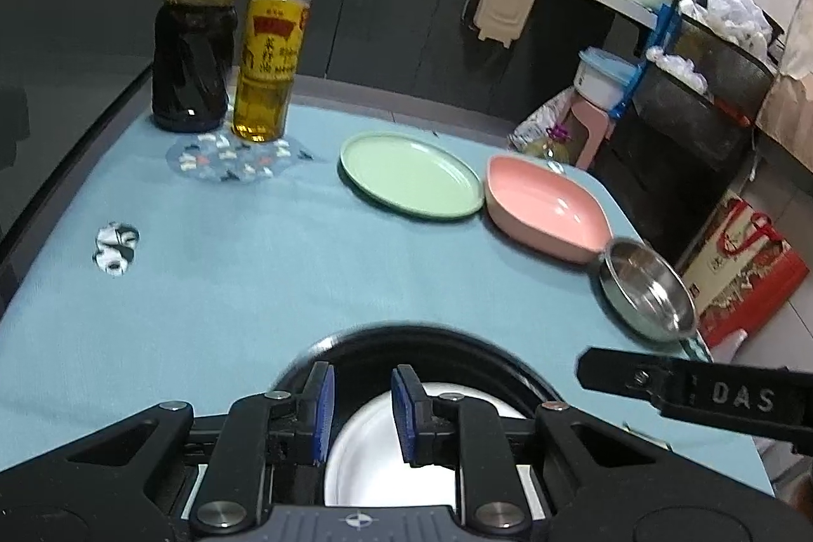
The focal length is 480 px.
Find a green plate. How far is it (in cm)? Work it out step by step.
Location: (416, 178)
Opposite edges: (341, 148), (482, 204)
Size in pixels = √((482 − 341)² + (204 − 148)²) = 152 px
Real size ≈ 14.3 cm
Depth = focal length × real size ÷ size in pixels = 480 × 14.3 ÷ 152 = 45.2 cm
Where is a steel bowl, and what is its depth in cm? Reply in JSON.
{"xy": [642, 287], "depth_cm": 41.0}
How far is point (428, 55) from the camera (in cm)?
163.3
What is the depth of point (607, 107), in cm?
116.9
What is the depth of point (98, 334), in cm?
24.5
